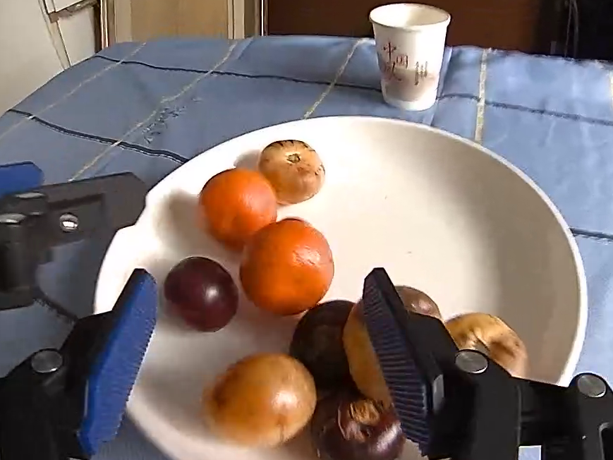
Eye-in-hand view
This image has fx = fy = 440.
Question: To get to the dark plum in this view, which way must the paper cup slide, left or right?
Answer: left

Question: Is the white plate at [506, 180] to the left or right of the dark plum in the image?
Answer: right

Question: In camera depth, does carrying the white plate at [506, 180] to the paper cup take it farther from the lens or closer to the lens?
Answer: farther

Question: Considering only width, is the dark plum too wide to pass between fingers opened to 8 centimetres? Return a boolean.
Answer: false

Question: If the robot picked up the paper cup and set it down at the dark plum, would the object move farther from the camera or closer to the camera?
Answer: closer

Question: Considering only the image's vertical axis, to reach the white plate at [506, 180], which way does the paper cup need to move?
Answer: down

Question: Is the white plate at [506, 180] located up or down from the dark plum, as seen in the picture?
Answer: up

